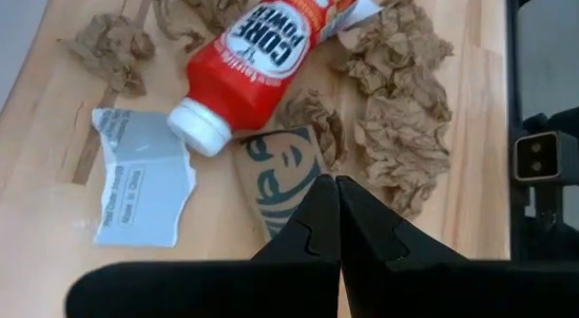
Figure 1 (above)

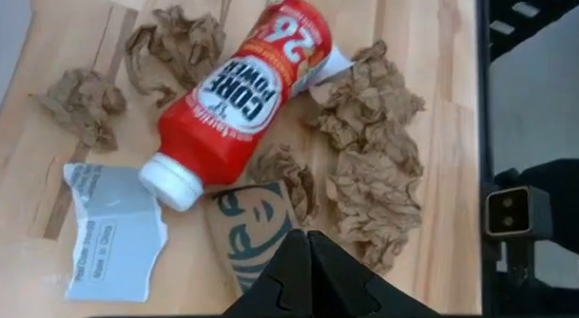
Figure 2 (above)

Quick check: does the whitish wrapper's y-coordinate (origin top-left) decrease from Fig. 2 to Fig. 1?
yes
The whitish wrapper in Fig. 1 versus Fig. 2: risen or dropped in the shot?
risen
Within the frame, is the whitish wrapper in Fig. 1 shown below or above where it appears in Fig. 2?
above
